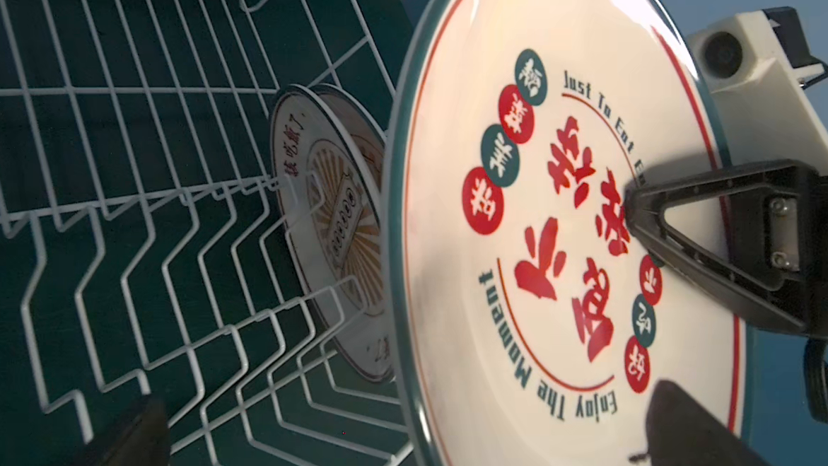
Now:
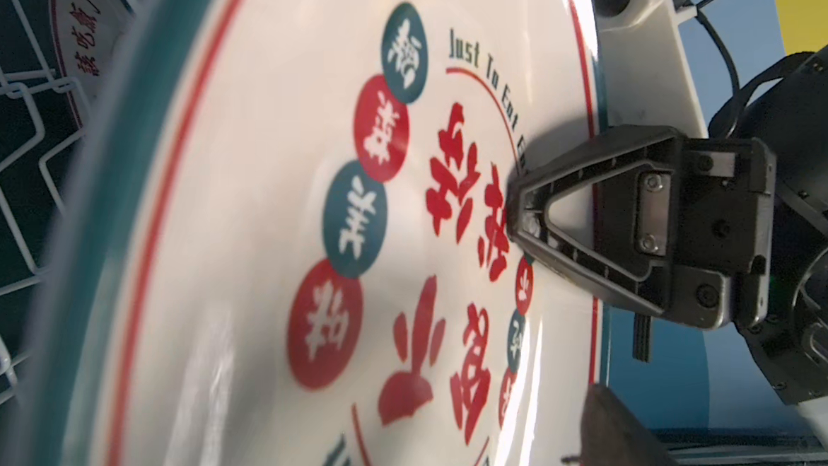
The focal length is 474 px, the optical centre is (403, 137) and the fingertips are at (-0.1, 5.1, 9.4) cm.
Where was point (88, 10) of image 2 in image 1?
[295, 128]
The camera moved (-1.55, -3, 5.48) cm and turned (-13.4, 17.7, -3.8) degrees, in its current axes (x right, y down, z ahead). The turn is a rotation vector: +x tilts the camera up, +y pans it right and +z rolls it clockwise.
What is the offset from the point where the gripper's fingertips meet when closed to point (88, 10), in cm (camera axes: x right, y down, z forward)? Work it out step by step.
In image 1: (295, 128)
Lens distortion: small
With the camera's turn undone = (295, 128) rotated by (13.4, -17.7, 3.8) degrees = (120, -9)
Shift in x = 120 - 88 = 32 px
Pixels from centre = 120 - 403 = -283 px
Depth = (focal length × move right - pixels from centre × move ahead) / shift = (474 × (-1.55) - (-283) × 5.48) / 32 = (-734.7 - (-1550.84)) / 32 = 816.14 / 32 = 25.5 cm
Right of the camera ≈ -17.0 cm
Down from the camera ≈ -6.5 cm
Offset = (right, down, depth) - fingertips = (-17.0, -6.5, 25.5) - (-0.1, 5.1, 9.4) = (-16.9, -11.6, 16.1) cm
Is that point where the fingertips would close? no
